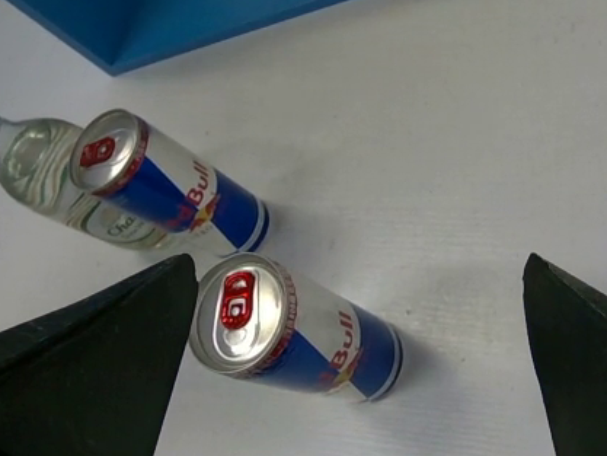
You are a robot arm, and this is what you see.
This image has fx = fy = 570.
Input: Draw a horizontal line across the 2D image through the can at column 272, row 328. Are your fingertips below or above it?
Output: above
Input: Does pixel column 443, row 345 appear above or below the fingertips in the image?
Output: below
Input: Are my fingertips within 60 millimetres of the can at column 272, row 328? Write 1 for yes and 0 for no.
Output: 0
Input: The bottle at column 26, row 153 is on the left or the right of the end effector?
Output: left
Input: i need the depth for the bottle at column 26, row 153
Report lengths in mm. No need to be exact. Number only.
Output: 351
